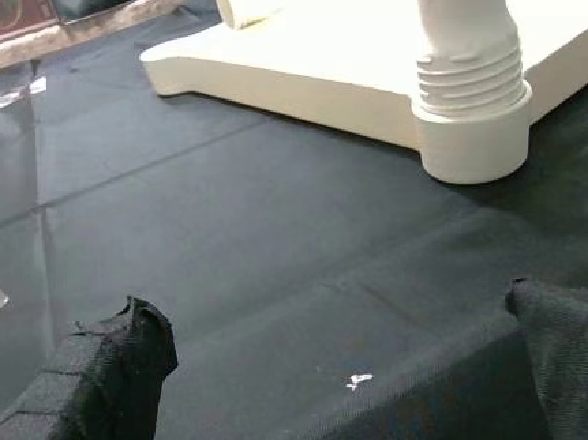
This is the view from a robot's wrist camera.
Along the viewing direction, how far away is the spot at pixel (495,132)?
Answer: 24.4cm
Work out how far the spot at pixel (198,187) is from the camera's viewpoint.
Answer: 33.6cm
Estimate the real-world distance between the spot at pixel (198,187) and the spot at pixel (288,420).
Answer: 19.1cm
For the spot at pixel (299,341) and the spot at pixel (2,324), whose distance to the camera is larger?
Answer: The spot at pixel (2,324)
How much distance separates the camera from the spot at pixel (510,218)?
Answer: 22.6cm
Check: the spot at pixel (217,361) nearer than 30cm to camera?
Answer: Yes
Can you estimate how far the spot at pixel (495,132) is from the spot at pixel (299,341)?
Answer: 12.7cm
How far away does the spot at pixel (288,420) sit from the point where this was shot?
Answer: 17.2cm
